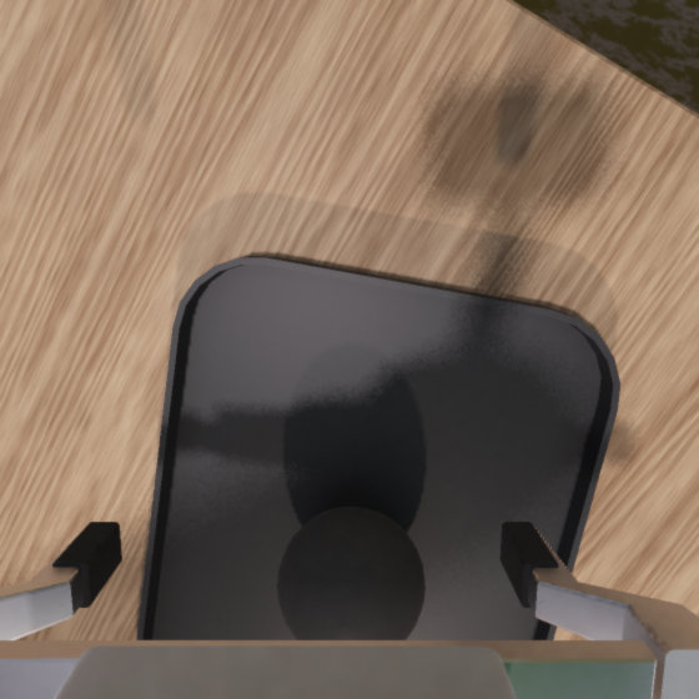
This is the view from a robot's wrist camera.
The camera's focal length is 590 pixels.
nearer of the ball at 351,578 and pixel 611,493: The ball at 351,578.
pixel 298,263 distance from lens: 221 millimeters.
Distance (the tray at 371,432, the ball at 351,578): 62 millimeters.
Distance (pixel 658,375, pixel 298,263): 149 millimeters.
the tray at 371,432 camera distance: 246 millimeters.
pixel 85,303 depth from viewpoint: 247 millimeters.
